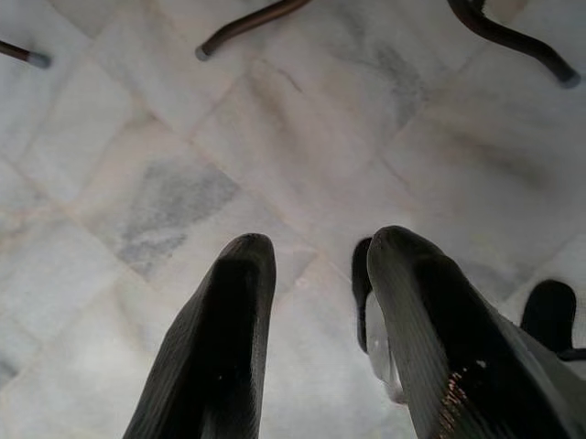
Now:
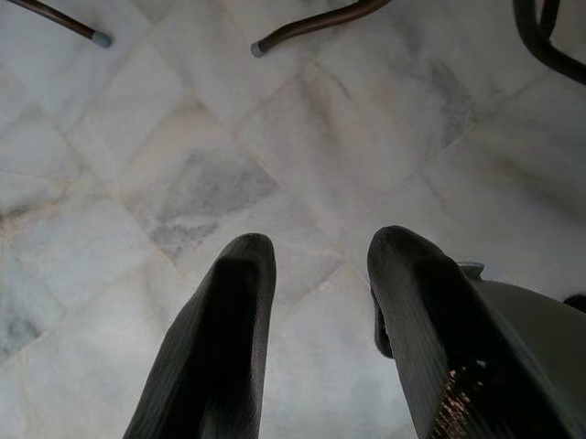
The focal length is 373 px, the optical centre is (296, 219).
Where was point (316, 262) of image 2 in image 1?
[289, 259]
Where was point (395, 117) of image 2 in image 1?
[347, 105]
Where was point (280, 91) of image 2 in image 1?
[230, 92]
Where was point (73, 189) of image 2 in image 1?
[32, 219]
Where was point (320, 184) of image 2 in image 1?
[283, 181]
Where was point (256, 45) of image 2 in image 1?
[200, 48]
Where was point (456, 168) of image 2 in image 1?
[414, 148]
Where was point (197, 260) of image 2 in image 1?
[169, 273]
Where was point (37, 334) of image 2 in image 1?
[15, 373]
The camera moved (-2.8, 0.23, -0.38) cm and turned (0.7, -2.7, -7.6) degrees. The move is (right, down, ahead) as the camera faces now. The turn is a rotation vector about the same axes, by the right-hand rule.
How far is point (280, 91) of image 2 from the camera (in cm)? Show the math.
Match in image 1: (230, 92)
Lens distortion: small
Without the rotation = (230, 92) rotated by (-0.7, 2.7, 7.6) degrees = (265, 91)
Parallax in x = 265 − 280 = -15 px
Pixels from centre = 265 − 296 = -31 px
Depth = (focal length × move right − pixels from centre × move ahead) ÷ parallax = (373 × (-2.8) − (-31) × (-0.38)) ÷ (-15) = (-1044.4 − 11.78) ÷ (-15) = -1056.18 ÷ (-15) = 70.4 cm
